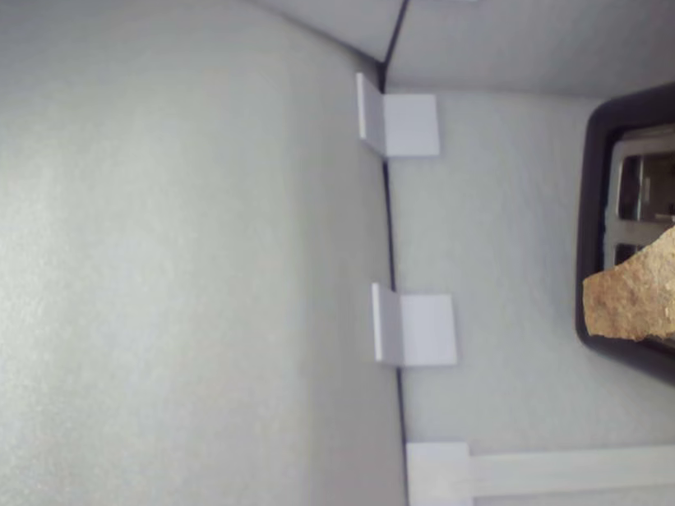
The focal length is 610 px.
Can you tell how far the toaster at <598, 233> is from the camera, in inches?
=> About 21.9 inches
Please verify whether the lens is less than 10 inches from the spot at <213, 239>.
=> No
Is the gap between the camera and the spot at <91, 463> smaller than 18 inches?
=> Yes
